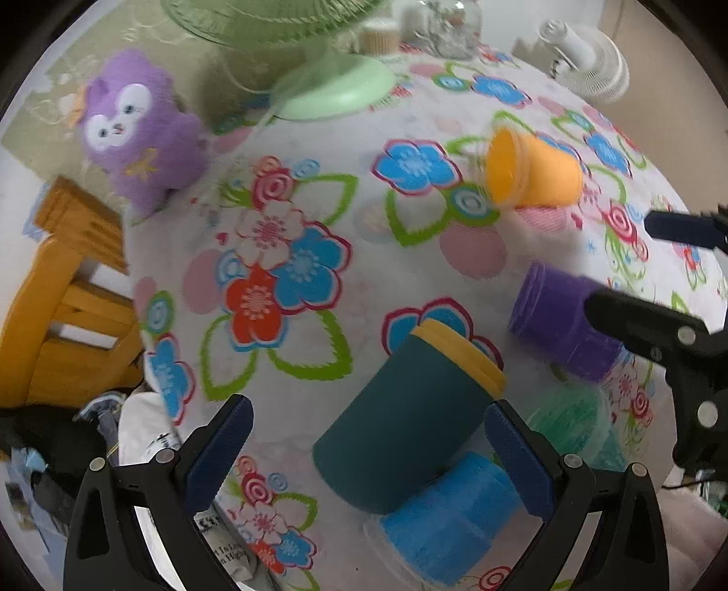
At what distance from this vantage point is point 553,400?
0.547ft

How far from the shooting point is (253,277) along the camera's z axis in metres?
0.221

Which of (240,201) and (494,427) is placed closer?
(494,427)

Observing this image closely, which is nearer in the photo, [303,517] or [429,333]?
[429,333]

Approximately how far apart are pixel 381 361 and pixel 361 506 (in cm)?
9.8

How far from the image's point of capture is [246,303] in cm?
21.6

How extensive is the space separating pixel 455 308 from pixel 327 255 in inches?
4.20

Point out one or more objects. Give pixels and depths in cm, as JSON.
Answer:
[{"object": "blue cup", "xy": [451, 518], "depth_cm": 10.9}, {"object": "orange cup", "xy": [533, 168], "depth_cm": 15.1}, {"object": "purple cup", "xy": [560, 318], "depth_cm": 13.3}, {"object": "green translucent cup", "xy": [573, 428], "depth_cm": 14.8}]

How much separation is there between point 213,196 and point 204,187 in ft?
0.095

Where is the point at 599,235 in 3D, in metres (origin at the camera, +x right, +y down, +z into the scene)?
(0.224, -0.079, 0.192)

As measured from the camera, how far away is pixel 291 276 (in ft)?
0.709

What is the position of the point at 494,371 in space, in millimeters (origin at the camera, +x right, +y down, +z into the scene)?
(65, 28, 129)

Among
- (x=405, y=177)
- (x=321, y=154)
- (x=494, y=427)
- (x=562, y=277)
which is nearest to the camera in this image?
(x=494, y=427)

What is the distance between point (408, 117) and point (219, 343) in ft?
0.979

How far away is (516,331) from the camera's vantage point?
0.514 feet

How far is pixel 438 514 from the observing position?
0.371 feet

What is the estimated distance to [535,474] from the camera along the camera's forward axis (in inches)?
2.53

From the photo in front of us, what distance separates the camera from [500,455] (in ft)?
0.298
